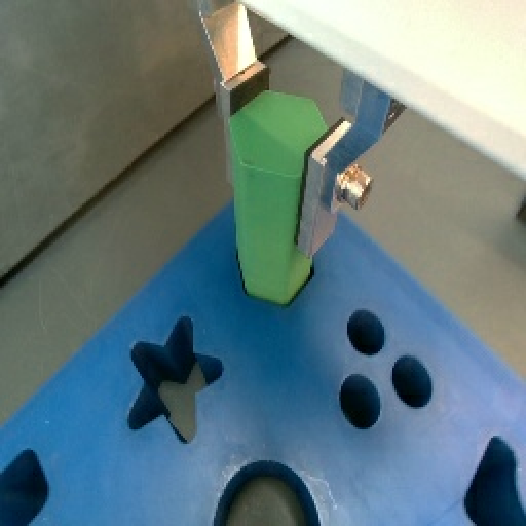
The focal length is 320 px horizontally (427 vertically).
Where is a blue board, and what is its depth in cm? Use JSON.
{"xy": [362, 393], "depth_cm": 15.3}
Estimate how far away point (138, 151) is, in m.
0.264
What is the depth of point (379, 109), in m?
0.091
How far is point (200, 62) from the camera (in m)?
0.287
